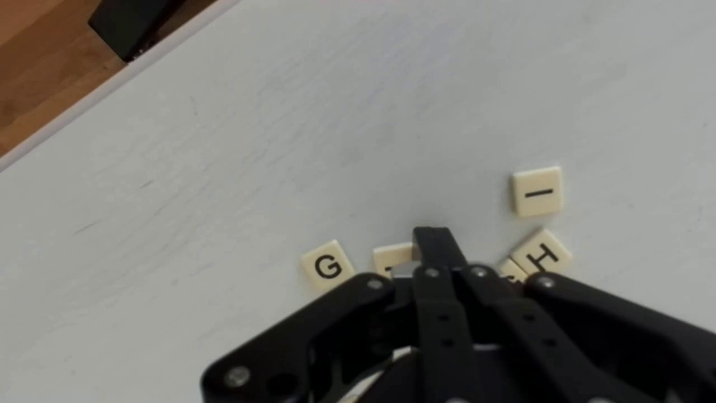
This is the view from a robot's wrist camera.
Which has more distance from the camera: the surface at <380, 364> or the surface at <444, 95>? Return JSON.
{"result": "surface at <444, 95>"}
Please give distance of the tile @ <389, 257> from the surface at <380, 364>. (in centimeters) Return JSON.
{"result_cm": 6.5}
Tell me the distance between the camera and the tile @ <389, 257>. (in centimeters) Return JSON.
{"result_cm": 18.0}
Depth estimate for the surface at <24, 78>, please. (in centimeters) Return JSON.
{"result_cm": 81.5}
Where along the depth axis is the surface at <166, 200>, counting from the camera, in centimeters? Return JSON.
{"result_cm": 17.6}
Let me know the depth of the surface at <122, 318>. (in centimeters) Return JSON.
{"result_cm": 19.7}
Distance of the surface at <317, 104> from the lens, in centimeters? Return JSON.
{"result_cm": 16.1}
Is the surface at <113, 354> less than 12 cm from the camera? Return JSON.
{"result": false}
